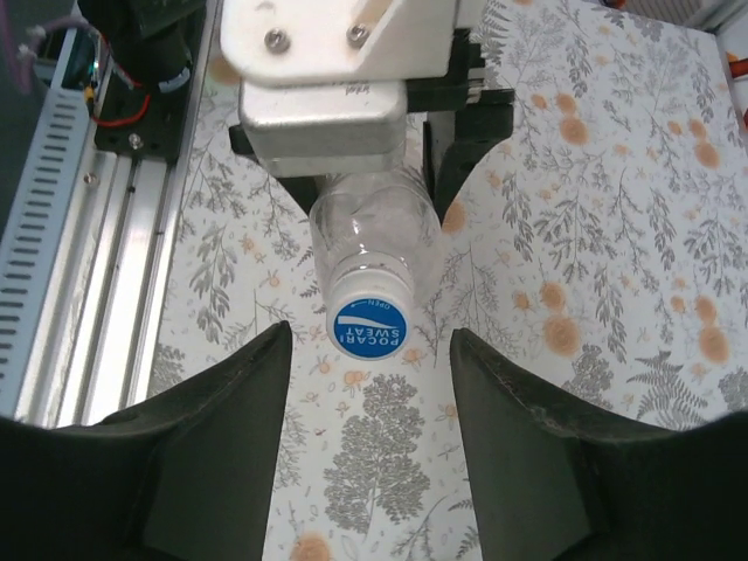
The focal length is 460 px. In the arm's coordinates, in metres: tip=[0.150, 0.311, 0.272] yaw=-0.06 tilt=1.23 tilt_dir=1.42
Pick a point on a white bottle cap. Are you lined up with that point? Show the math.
White bottle cap: pixel (369, 300)
Spot straight below the gripper: (362, 344)
Gap right in the picture ≈ -0.001 m
Gap up in the picture ≈ 0.012 m
Picture right, in the arm's axes = (cos(yaw), sin(yaw)) = (cos(-0.06), sin(-0.06)) = (0.998, -0.060)
Picture up, in the arm's axes = (-sin(yaw), cos(yaw)) = (0.060, 0.998)
Move = gap right · picture right + gap up · picture up = -0.001 · (0.998, -0.060) + 0.012 · (0.060, 0.998) = (0.000, 0.012) m
Target = tip + move = (0.150, 0.311) + (0.000, 0.012) = (0.150, 0.323) m
Length of the move = √(0.000² + 0.012²) = 0.012 m
Lined up (within 0.02 m)? 0.012 < 0.02, so yes
